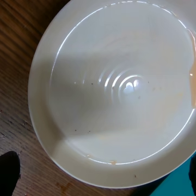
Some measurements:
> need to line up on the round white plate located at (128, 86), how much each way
0.024 m to the right, then 0.006 m up
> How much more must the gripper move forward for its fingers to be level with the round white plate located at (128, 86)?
~0.091 m
